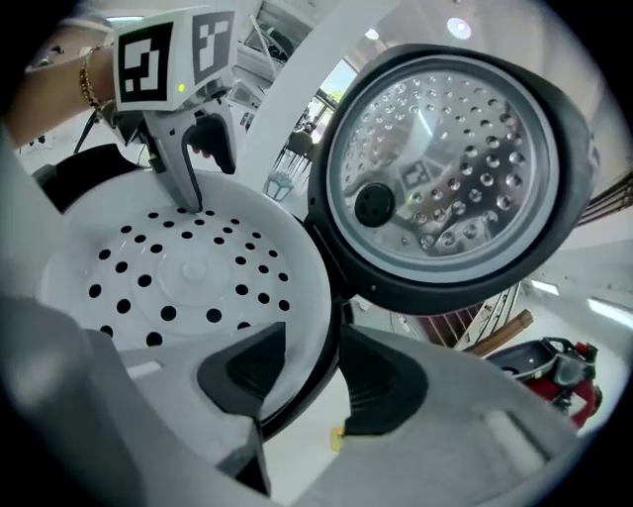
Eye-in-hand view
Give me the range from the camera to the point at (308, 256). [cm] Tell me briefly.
15.2 cm.
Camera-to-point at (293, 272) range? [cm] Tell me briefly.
Maybe 15.5 cm.
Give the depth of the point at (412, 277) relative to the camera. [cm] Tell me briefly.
Approximately 10.9 cm.
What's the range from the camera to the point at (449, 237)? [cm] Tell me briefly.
9.1 cm.
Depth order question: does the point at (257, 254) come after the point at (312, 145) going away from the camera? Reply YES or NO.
NO
